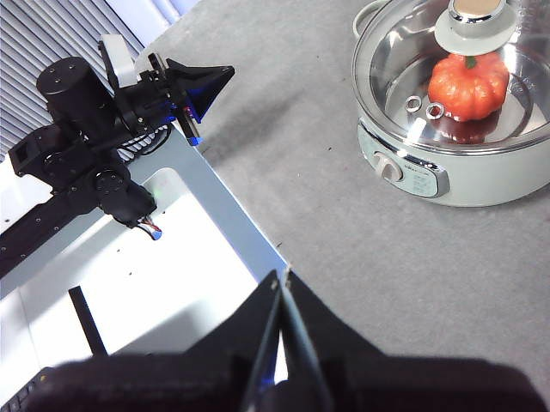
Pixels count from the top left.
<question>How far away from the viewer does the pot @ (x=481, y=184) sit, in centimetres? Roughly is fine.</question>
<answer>It's 38 centimetres away.</answer>
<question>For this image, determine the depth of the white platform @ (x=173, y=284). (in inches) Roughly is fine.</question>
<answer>It's about 22 inches away.</answer>
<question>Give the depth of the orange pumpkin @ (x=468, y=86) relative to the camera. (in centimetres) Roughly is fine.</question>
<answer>Around 41 centimetres.</answer>
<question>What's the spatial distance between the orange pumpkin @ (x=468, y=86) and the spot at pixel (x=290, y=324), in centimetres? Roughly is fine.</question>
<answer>roughly 40 centimetres</answer>
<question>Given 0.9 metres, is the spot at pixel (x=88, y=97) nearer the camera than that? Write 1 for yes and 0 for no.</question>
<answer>1</answer>
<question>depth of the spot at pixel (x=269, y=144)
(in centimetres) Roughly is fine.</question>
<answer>Depth: 60 centimetres.</answer>
